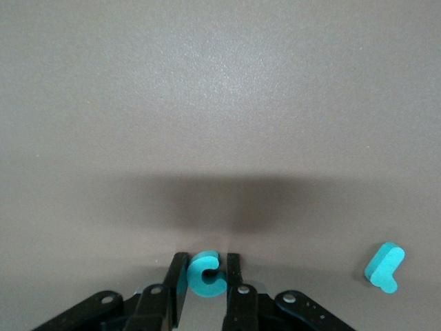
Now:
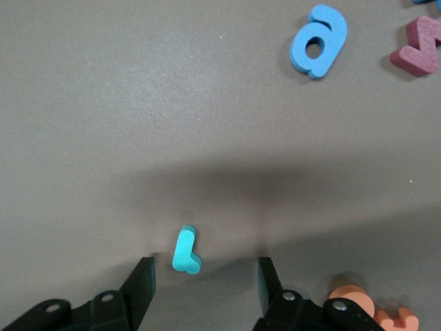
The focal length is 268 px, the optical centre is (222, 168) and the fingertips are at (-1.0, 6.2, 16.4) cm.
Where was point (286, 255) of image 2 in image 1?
out of view
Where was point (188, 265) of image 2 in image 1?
[386, 283]
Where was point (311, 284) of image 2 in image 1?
out of view
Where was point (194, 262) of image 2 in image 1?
[393, 281]
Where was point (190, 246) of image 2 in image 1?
[396, 264]
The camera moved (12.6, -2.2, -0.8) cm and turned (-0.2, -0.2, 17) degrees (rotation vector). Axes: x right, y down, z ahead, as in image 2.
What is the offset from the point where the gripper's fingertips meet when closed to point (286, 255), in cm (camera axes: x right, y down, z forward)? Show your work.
In image 1: out of view, so can't triangulate
Depth by eye ~ 16.2 cm
Right of the camera = (x - centre x) * depth / focal length = (286 - 222) * 16.2 / 268 = 3.9 cm
Down from the camera = (y - centre y) * depth / focal length = (255 - 168) * 16.2 / 268 = 5.3 cm
From the fingertips = (right, down, depth) - fingertips = (3.9, 5.3, 16.2) - (-1.0, 6.2, 16.4) = (4.9, -0.9, -0.2) cm
Between the fingers? maybe
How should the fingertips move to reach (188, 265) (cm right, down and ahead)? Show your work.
In image 1: (386, 283)
Lens distortion: small
With the camera's turn undone = (386, 283) rotated by (0.2, 0.2, -17) degrees = (413, 229)
Shift in x = 413 - 188 = 225 px
Pixels from centre = 413 - 222 = 191 px
Depth = (focal length * move right - pixels from centre * move ahead) / shift = (268 * 12.6 - 191 * (-0.8)) / 225 = (3376.8 - (-152.8)) / 225 = 3529.6 / 225 = 15.7 cm
Right of the camera = (x - centre x) * depth / focal length = (188 - 222) * 15.7 / 268 = -2.0 cm
Down from the camera = (y - centre y) * depth / focal length = (265 - 168) * 15.7 / 268 = 5.7 cm
From the fingertips = (right, down, depth) - fingertips = (-2.0, 5.7, 15.7) - (-1.0, 6.2, 16.4) = (-1.0, -0.5, -0.7) cm
Between the fingers? yes
